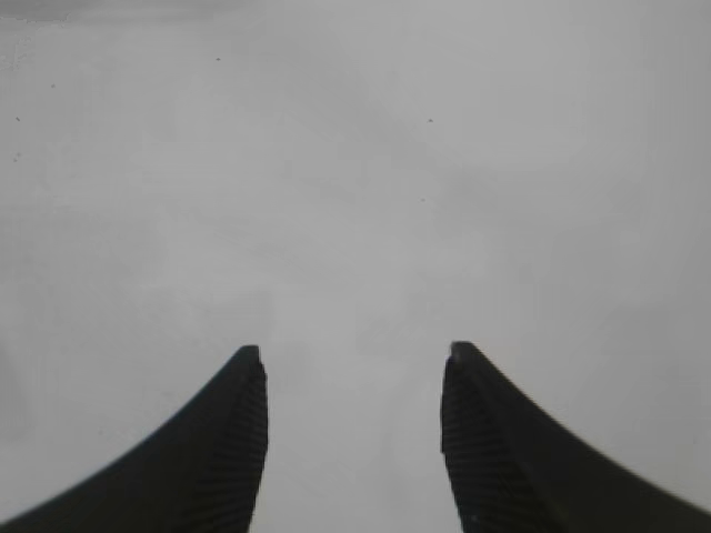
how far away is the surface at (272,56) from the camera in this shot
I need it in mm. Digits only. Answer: 245
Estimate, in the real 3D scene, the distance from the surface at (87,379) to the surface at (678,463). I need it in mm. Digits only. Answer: 329
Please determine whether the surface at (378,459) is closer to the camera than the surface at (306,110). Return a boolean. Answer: false
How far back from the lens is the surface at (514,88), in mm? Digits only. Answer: 260
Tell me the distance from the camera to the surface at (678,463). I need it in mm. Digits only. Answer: 319
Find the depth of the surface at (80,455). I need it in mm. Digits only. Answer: 278
